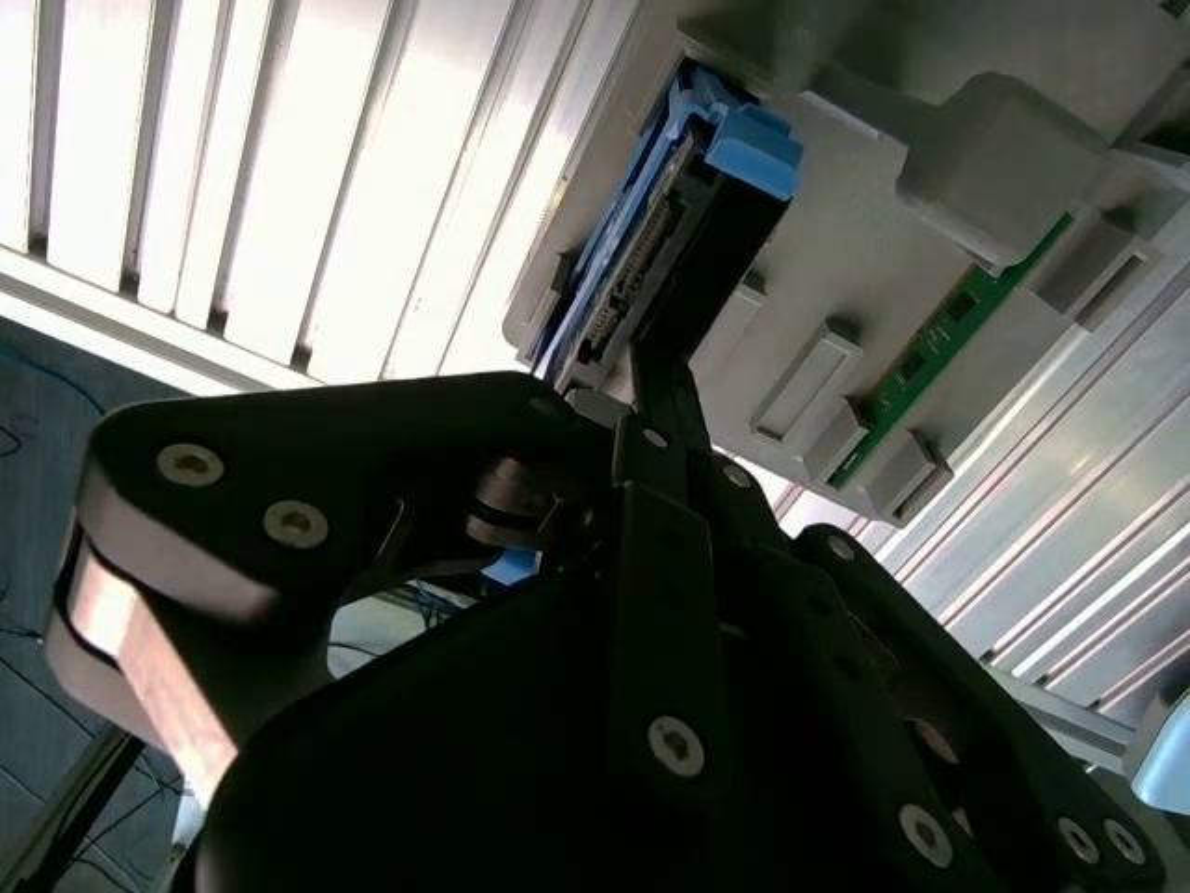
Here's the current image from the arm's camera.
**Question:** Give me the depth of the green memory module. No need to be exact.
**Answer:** 11 inches

